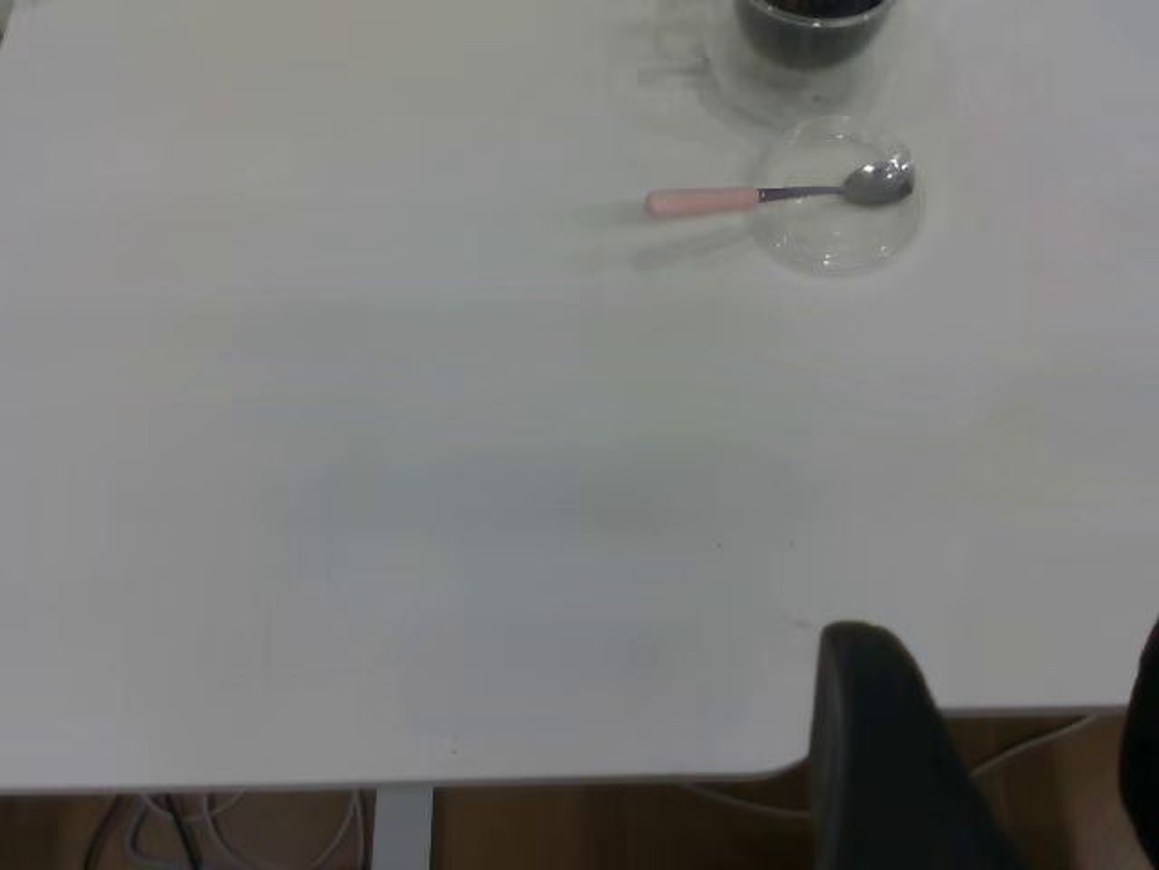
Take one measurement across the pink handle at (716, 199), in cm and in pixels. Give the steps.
Physical span ≈ 5.7 cm
Opposite edges: (645, 205), (757, 197)
Apparent span = √((757 - 645)² + (205 - 197)²) = 112 px
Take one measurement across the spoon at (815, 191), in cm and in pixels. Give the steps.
Physical span ≈ 13.5 cm
Opposite edges: (650, 213), (915, 178)
Apparent span = √((915 - 650)² + (213 - 178)²) = 267 px
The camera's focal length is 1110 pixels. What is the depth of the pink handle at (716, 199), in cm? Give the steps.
Distance = focal length × physical span / apparent span = 1110 × 5.7 / 112 = 56.5 cm
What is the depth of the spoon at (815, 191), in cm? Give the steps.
Distance = focal length × physical span / apparent span = 1110 × 13.5 / 267 = 56.1 cm
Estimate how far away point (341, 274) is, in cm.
54.7
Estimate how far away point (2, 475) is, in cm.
50.3
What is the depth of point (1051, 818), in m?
1.20
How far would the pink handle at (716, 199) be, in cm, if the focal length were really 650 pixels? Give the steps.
Distance = focal length × physical span / apparent span = 650 × 5.7 / 112 = 33.1 cm
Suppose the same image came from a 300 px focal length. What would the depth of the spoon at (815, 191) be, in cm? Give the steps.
Distance = focal length × physical span / apparent span = 300 × 13.5 / 267 = 15.2 cm
